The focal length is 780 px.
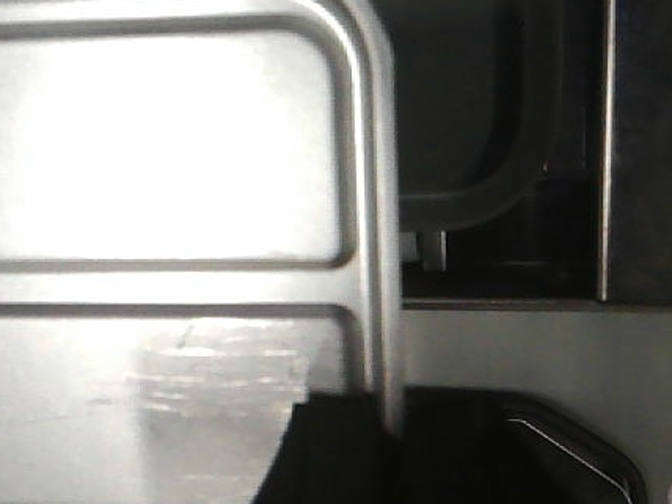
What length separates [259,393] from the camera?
0.137 meters

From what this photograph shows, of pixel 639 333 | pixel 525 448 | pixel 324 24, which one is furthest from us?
pixel 639 333

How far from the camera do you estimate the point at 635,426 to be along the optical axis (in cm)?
97.3

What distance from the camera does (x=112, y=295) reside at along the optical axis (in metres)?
0.139

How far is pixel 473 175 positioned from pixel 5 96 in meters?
0.142

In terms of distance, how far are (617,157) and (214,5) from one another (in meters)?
0.151

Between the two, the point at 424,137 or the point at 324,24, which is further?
the point at 424,137

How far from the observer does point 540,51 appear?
8.99 inches

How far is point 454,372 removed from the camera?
1.018 meters

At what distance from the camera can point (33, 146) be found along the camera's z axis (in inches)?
5.33

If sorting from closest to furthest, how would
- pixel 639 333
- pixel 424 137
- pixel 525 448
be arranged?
pixel 525 448 < pixel 424 137 < pixel 639 333

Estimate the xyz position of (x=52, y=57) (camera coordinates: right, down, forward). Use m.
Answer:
(-0.047, -0.032, 0.132)

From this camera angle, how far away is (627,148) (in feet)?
0.757

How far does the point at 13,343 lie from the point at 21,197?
2.7 cm

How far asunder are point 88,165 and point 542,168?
14.2cm

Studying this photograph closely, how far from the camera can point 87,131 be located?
0.133 metres

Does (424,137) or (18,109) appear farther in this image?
(424,137)

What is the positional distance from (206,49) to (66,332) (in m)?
0.057

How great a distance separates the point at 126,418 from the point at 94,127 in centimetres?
5.2

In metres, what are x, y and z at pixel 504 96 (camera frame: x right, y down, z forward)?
(0.052, -0.048, 0.236)

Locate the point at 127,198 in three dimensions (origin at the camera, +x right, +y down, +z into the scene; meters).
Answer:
(-0.035, -0.009, 0.135)

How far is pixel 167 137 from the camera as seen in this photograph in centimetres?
13.1
